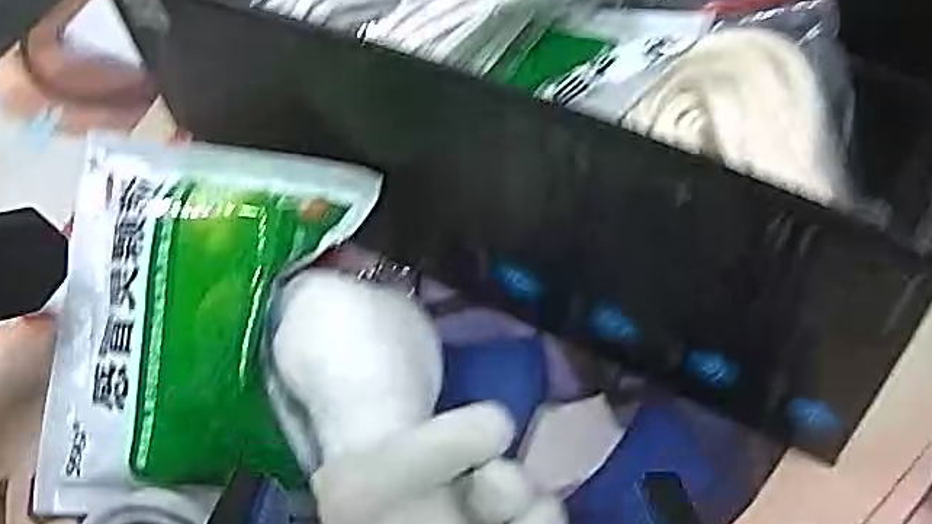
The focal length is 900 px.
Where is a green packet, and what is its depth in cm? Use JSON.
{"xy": [182, 244], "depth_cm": 17.5}
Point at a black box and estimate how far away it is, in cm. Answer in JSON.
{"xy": [771, 302], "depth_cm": 13.8}
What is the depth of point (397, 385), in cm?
16.1
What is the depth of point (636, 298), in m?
0.160
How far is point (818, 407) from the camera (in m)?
0.153
